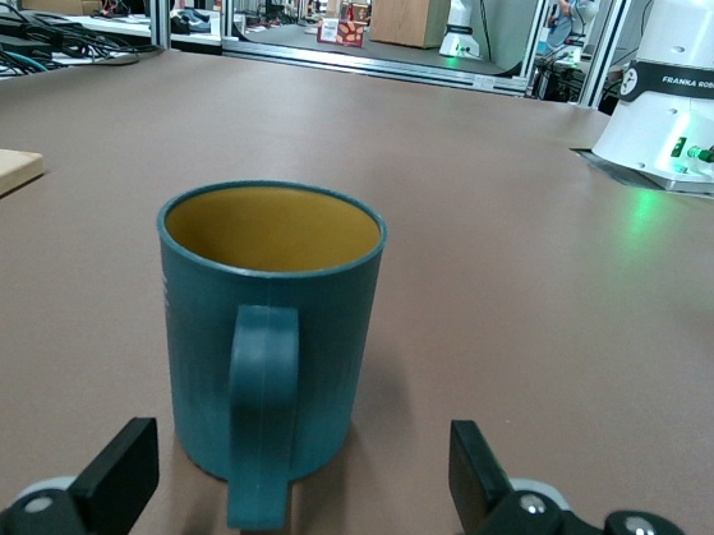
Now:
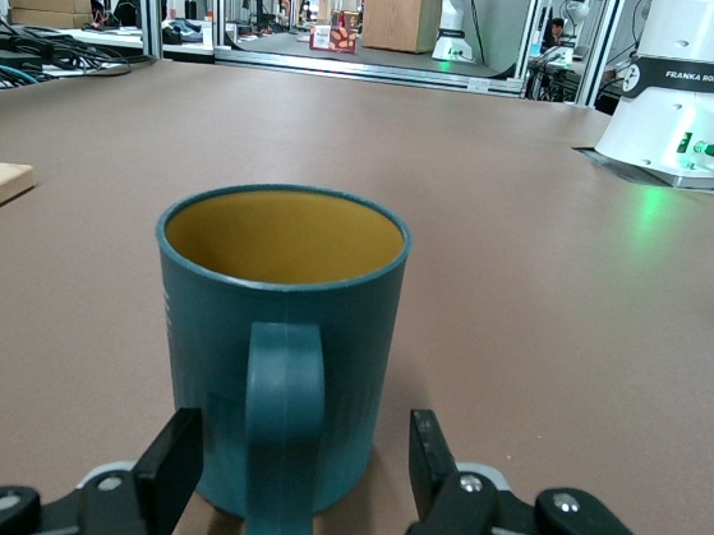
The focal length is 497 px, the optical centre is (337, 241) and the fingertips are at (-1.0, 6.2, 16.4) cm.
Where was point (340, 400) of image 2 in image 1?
[318, 378]
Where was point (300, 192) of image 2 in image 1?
[292, 188]
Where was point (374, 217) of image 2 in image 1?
[357, 214]
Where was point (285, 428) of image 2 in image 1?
[263, 400]
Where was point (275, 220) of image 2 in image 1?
[266, 214]
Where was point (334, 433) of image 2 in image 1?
[312, 408]
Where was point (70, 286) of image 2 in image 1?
[77, 270]
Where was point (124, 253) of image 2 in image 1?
[128, 240]
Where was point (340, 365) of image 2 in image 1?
[318, 346]
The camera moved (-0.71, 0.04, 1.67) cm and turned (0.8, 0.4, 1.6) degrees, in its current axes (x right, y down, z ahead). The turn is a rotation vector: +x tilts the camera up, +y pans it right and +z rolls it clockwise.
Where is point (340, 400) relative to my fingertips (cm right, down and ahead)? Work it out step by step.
Match in image 1: (318, 378)
Lens distortion: small
Corrected for the turn = (318, 378) rotated by (-0.8, -0.4, -1.6) degrees = (318, 386)
Disparity in x = 318 − 340 = -22 px
Pixels from centre = 318 − 337 = -19 px
Depth = (focal length × move right − pixels from centre × move ahead) / disparity = (497 × (-0.71) − (-19) × 1.67) / (-22) = (-352.87 − (-31.73)) / (-22) = -321.14 / (-22) = 14.6 cm
Right of the camera = (x − centre x) × depth / focal length = (340 − 337) × 14.6 / 497 = 0.1 cm
Down from the camera = (y − centre y) × depth / focal length = (400 − 241) × 14.6 / 497 = 4.7 cm
From the fingertips = (right, down, depth) − fingertips = (0.1, 4.7, 14.6) − (-1.0, 6.2, 16.4) = (1.1, -1.5, -1.8) cm
Would the fingertips close on that exact spot? maybe
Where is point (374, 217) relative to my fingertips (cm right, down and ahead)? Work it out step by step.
Match in image 1: (357, 214)
Lens distortion: small
Corrected for the turn = (357, 214) rotated by (-0.8, -0.4, -1.6) degrees = (353, 220)
Disparity in x = 353 − 374 = -21 px
Pixels from centre = 353 − 337 = 16 px
Depth = (focal length × move right − pixels from centre × move ahead) / disparity = (497 × (-0.71) − 16 × 1.67) / (-21) = (-352.87 − 26.72) / (-21) = -379.59 / (-21) = 18.1 cm
Right of the camera = (x − centre x) × depth / focal length = (374 − 337) × 18.1 / 497 = 1.3 cm
Down from the camera = (y − centre y) × depth / focal length = (217 − 241) × 18.1 / 497 = -0.9 cm
From the fingertips = (right, down, depth) − fingertips = (1.3, -0.9, 18.1) − (-1.0, 6.2, 16.4) = (2.3, -7.1, 1.7) cm
Would the fingertips close on that exact spot? no
